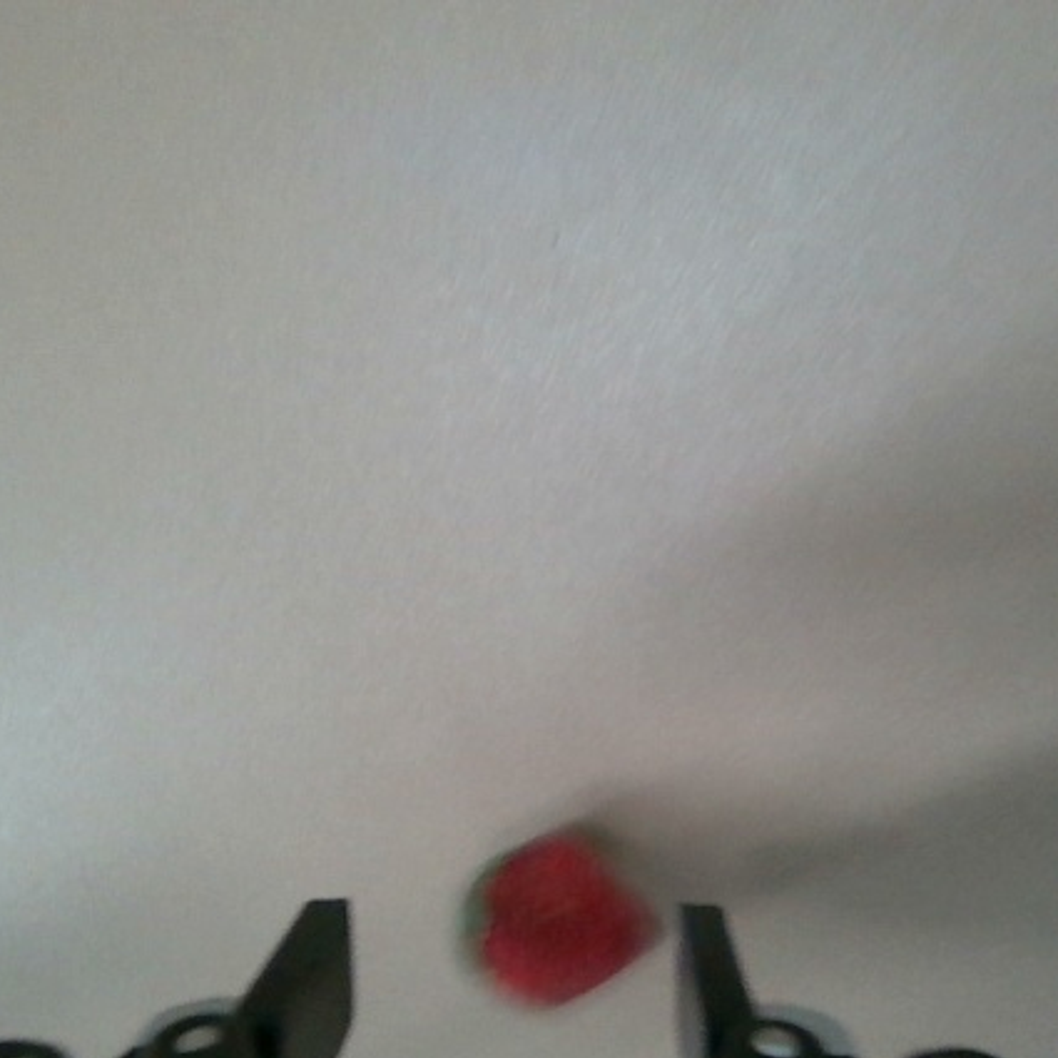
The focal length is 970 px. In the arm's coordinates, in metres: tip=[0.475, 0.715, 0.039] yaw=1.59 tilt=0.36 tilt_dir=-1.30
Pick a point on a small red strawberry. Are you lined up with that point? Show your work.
Small red strawberry: pixel (556, 922)
Going straight down, the gripper lands at: (593, 851)
Error right in the image: about -0.005 m
Error up in the image: about -0.013 m
Image right, in the arm's axes = (cos(yaw), sin(yaw)) = (cos(1.59), sin(1.59)) = (-0.019, 1.000)
Image up, in the arm's axes = (-sin(yaw), cos(yaw)) = (-1.000, -0.019)
Move = error right * image right + error up * image up = -0.005 * (-0.019, 1.000) + (-0.013) * (-1.000, -0.019) = (0.013, -0.005) m
Goal = tip + move = (0.475, 0.715) + (0.013, -0.005) = (0.488, 0.710) m
Length of the move = sqrt(0.013^2 + (-0.005)^2) = 0.014 m
Lined up (within 0.02 m)? 0.014 < 0.02, so yes
